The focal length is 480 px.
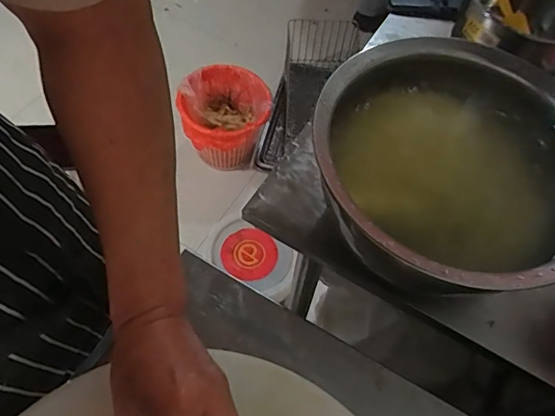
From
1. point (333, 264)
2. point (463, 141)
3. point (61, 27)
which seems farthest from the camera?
point (333, 264)

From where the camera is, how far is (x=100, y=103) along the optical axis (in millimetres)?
318

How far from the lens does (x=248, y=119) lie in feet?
4.690

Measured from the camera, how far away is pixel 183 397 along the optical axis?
312 mm

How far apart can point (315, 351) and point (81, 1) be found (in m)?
0.322

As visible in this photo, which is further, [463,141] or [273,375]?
[463,141]

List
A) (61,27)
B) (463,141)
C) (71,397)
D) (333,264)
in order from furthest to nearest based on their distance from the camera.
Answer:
(333,264), (463,141), (71,397), (61,27)

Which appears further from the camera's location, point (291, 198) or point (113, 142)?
point (291, 198)

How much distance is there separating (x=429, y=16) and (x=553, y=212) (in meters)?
0.460

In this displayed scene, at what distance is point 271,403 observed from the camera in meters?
0.376

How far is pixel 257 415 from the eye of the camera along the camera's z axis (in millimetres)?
372

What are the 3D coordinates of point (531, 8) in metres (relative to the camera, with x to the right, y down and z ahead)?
(0.422, -0.332, 0.790)

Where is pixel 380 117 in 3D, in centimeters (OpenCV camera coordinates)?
(11.1, -9.8, 51.2)

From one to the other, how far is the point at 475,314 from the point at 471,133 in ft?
0.655

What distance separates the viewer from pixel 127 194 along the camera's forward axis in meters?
0.337

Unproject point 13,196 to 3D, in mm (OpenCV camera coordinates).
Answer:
(-202, -9, 364)

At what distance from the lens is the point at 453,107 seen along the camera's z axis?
0.533 meters

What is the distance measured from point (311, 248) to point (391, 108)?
0.620 feet

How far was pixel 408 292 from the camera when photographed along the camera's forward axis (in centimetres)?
50.9

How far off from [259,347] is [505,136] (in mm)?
348

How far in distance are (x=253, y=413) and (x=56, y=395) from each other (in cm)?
15.4

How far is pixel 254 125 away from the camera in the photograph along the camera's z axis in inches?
51.78
